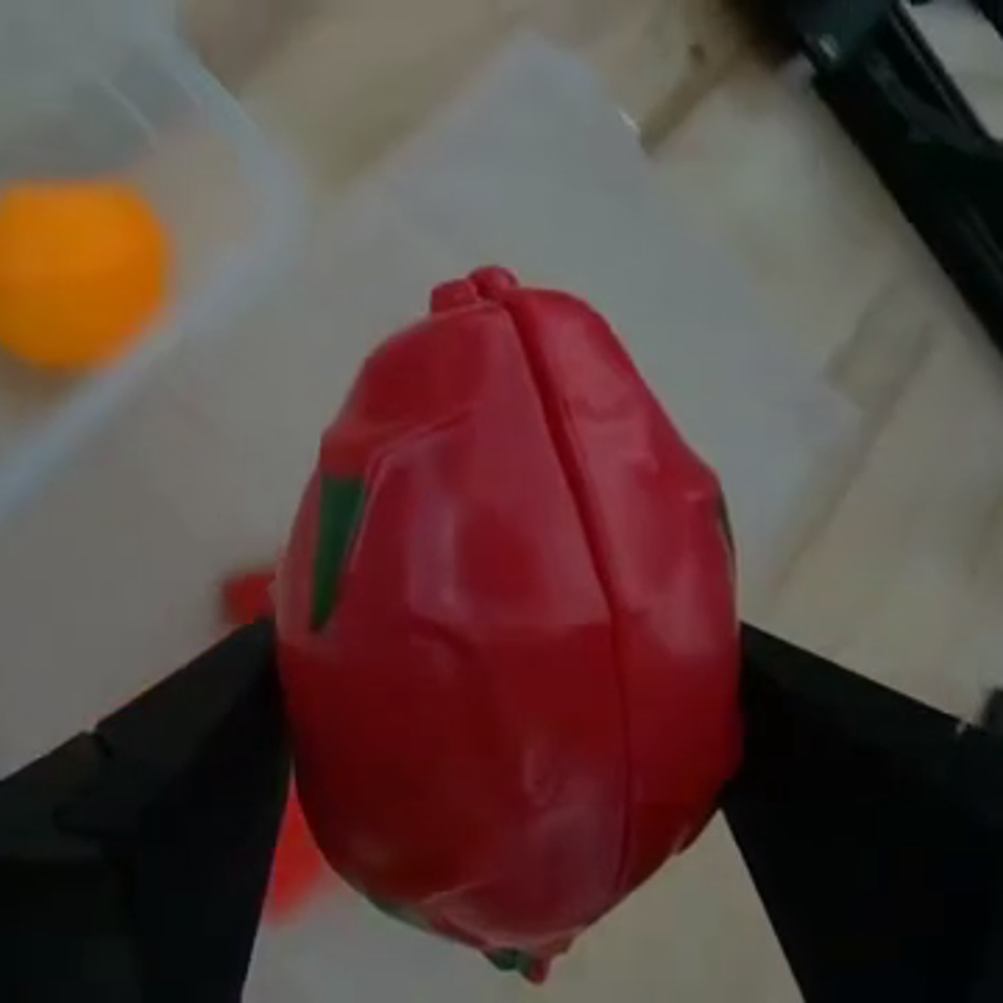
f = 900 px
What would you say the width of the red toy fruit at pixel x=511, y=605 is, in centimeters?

To grasp the red toy fruit at pixel x=511, y=605, the gripper must open about 4.7 cm.

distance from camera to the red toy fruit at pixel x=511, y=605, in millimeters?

The red toy fruit at pixel x=511, y=605 appears at a camera distance of 74 mm.

